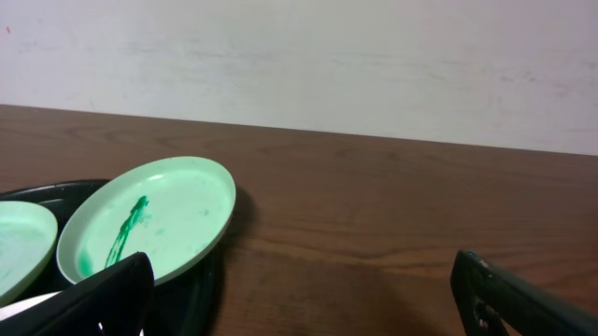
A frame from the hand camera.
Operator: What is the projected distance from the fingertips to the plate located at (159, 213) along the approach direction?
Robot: 8.8in.
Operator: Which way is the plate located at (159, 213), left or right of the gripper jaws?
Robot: Left.
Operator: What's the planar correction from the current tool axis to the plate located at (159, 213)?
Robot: 6.3in to the left and 4.8in down.
